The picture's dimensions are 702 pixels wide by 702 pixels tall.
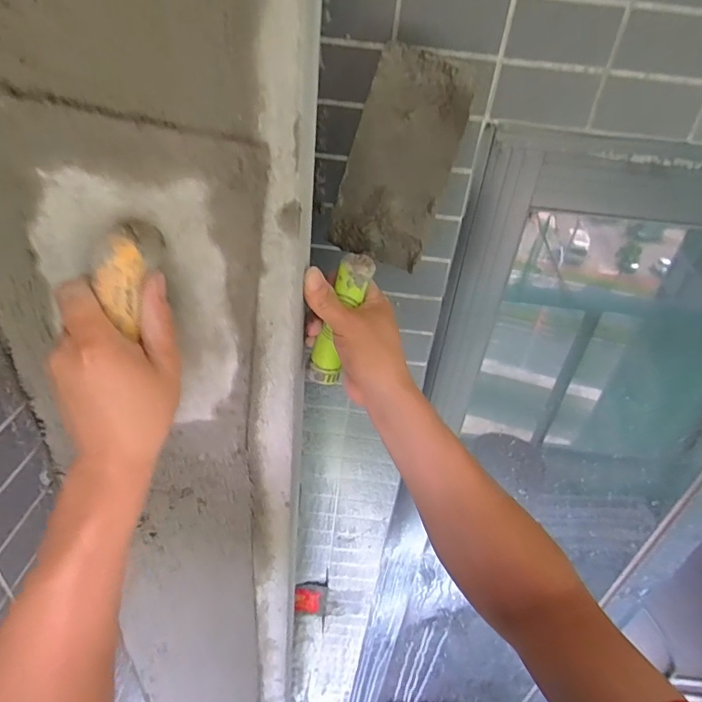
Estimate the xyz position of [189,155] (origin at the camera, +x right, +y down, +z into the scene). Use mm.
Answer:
(-104, -126, 288)

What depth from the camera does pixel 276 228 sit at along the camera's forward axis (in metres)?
0.318

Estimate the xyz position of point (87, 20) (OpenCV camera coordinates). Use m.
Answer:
(-0.150, -0.187, 0.254)

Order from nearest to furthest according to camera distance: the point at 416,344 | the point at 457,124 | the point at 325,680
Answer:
the point at 457,124 → the point at 416,344 → the point at 325,680

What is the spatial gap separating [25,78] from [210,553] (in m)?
0.492

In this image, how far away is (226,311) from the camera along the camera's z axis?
1.145ft

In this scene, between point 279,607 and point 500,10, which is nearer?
point 500,10

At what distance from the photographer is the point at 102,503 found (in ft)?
0.935

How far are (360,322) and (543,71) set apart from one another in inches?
11.62

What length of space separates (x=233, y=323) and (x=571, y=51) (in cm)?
39.1

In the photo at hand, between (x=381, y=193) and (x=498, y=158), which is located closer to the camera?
(x=381, y=193)

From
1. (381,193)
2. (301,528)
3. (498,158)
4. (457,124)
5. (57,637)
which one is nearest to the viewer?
(57,637)

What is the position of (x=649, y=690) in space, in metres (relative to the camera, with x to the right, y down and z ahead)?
(0.208, 0.237, 0.312)

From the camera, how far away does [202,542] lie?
529 mm

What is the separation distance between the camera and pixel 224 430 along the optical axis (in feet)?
1.373

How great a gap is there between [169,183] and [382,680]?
1.519 metres

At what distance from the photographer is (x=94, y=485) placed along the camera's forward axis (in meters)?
0.284

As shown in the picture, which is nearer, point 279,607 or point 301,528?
point 279,607

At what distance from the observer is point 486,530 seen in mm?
383

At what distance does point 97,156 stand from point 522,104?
0.373m

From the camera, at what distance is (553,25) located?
1.302 feet

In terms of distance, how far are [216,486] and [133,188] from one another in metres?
0.305

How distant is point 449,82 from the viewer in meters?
0.370
